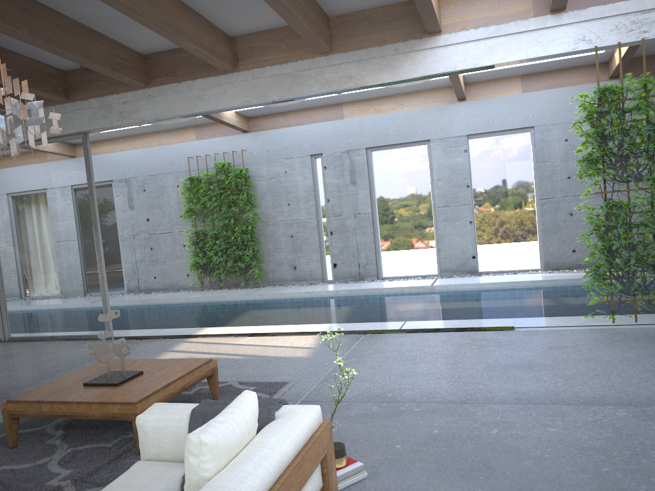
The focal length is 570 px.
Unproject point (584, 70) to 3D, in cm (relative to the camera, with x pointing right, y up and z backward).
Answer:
(426, 291, -939)

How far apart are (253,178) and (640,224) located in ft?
24.4

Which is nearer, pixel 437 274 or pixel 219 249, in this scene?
pixel 437 274

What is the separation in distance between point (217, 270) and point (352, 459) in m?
8.66

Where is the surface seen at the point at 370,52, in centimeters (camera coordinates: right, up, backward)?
(46, 205, -604)

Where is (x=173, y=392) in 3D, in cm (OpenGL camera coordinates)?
(-107, -103, -396)

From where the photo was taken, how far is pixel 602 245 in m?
5.46

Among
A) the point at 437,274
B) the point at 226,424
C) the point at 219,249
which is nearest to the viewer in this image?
the point at 226,424

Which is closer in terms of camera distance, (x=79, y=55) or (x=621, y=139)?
(x=621, y=139)

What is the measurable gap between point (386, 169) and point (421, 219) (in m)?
1.14

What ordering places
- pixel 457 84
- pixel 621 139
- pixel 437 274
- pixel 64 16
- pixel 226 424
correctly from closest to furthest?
pixel 226 424
pixel 621 139
pixel 64 16
pixel 457 84
pixel 437 274

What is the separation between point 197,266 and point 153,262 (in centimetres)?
117

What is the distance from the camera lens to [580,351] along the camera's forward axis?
4.95 meters

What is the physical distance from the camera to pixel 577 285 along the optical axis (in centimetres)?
852

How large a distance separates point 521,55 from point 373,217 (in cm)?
528

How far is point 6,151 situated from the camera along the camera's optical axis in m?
7.83

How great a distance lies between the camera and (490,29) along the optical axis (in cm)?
566

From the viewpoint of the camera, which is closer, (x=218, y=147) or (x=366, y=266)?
(x=366, y=266)

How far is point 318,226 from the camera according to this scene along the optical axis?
11.0 metres

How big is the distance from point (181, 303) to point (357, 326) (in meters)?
4.80

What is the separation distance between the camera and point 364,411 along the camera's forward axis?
4.03m

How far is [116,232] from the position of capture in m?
12.4

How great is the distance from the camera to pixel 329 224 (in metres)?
10.9
